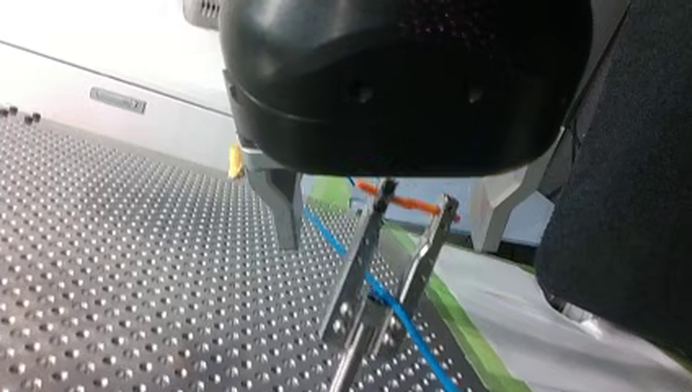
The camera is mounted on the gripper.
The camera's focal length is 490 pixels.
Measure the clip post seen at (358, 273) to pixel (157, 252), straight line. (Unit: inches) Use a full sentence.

From the clip post seen at (358, 273) to pixel (157, 252) it is 12.5in.

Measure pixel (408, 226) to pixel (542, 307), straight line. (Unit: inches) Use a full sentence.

From pixel (408, 226) to pixel (542, 307) it is 10.0in.

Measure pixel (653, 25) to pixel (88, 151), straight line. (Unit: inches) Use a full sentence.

From pixel (653, 25) to pixel (88, 151) it is 32.1in.

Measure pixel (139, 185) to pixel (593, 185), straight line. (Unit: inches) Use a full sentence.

From pixel (139, 185) to pixel (593, 185) it is 26.4in.

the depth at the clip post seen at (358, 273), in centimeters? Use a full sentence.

The clip post seen at (358, 273) lies at roughly 17.4cm from the camera.

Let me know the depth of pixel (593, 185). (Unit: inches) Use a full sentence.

The estimated depth of pixel (593, 185) from the camera is 31.3in.

